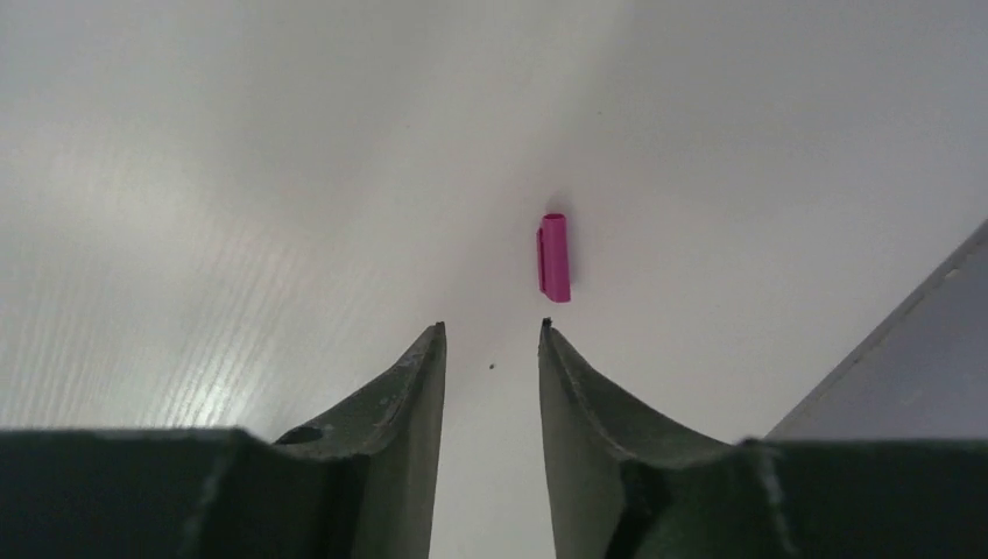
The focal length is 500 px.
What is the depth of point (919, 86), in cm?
21.2
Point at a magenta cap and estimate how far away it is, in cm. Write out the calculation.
Location: (554, 253)
Edges: (550, 214), (556, 302)
Size in the image = √((556 - 550)² + (302 - 214)²) = 88 px
Physical size ≈ 4.2 cm
Distance = focal length × physical size / size in the image = 500 × 4.2 / 88 = 23.9 cm
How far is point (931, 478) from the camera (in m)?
0.033
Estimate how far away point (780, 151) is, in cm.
22.2
